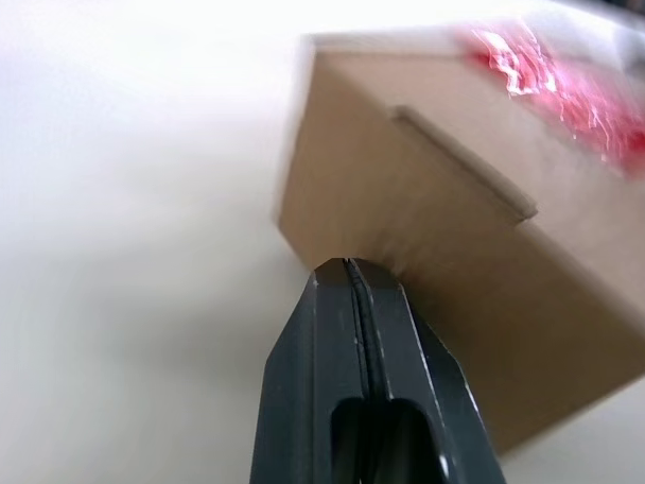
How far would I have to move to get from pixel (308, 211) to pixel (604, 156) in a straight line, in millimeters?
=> about 81 millimeters
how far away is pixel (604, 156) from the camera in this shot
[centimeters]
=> about 11.2 centimeters
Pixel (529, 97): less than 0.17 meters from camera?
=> yes
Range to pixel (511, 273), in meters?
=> about 0.071 meters
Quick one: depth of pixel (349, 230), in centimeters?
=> about 10.2 centimeters
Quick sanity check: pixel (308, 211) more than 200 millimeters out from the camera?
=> no
